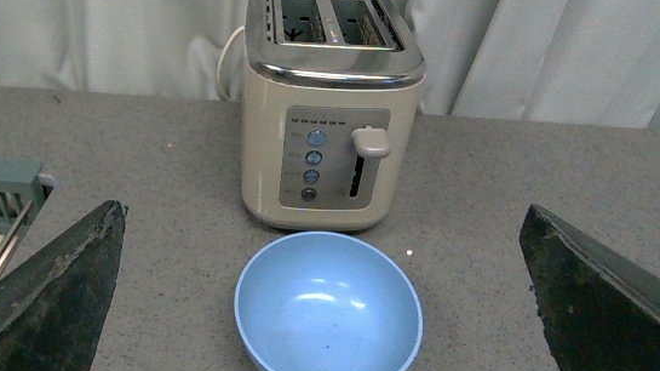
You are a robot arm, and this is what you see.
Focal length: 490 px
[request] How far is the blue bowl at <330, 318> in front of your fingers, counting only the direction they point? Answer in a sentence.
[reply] Looking down the gripper's axis, the fingertips are behind the blue bowl at <330, 318> by 19 centimeters.
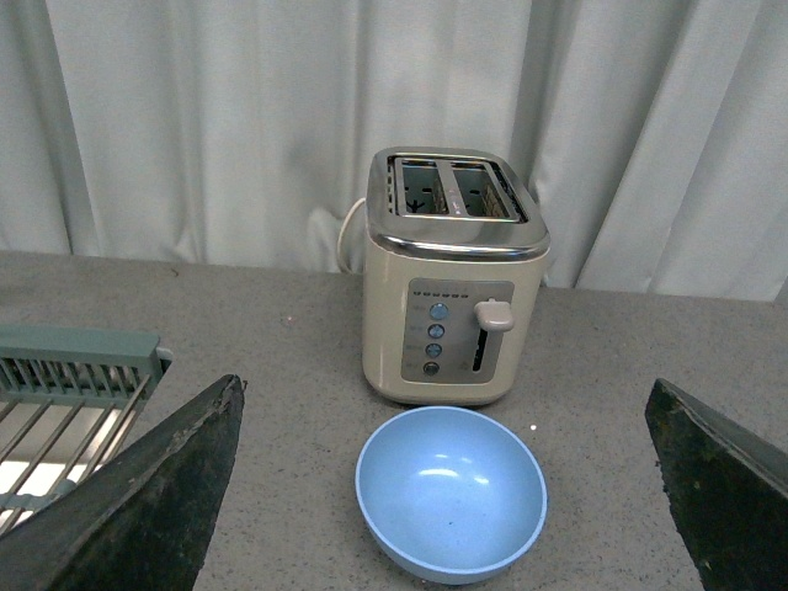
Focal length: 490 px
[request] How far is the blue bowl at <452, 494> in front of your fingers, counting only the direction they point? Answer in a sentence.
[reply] Looking down the gripper's axis, the fingertips are behind the blue bowl at <452, 494> by 19 centimeters.
